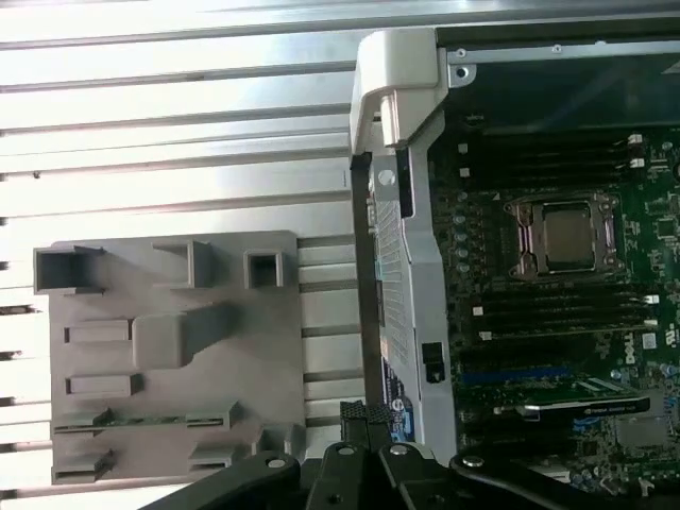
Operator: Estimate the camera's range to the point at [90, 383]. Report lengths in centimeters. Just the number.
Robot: 35.1
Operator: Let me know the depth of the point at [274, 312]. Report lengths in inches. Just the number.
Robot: 14.5
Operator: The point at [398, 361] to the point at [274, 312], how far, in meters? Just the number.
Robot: 0.142
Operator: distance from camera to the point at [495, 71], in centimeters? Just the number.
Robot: 22.3
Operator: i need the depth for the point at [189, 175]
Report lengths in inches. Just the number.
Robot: 14.8
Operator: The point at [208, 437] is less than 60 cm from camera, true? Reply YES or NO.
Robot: YES.
